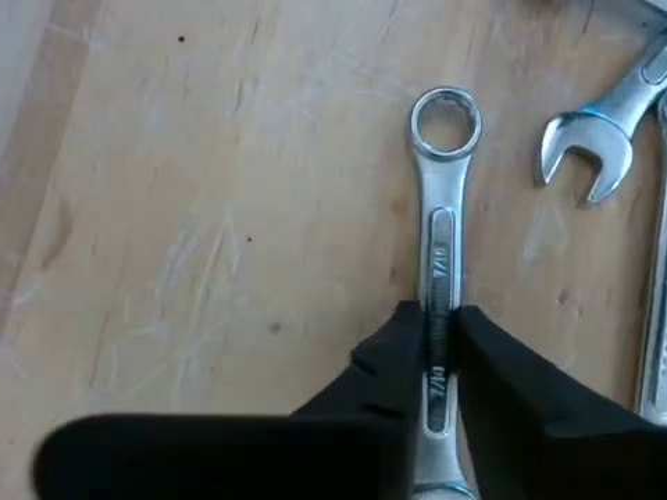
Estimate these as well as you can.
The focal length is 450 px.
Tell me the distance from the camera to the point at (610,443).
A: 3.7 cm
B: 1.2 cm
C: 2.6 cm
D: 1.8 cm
A
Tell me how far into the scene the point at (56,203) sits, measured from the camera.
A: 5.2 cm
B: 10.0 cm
B
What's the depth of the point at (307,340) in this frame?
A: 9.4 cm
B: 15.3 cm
A
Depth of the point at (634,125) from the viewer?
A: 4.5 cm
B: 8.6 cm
B
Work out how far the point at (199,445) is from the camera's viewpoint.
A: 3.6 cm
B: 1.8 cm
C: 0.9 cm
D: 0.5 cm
A
